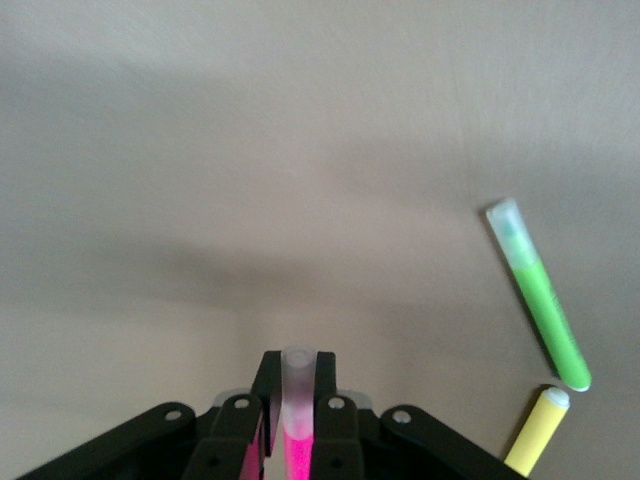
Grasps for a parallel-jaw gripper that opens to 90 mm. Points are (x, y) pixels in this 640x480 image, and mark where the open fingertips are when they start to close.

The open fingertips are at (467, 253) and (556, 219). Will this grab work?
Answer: No

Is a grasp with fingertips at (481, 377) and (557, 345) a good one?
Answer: No

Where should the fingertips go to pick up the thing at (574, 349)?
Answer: [[509, 315], [573, 288]]

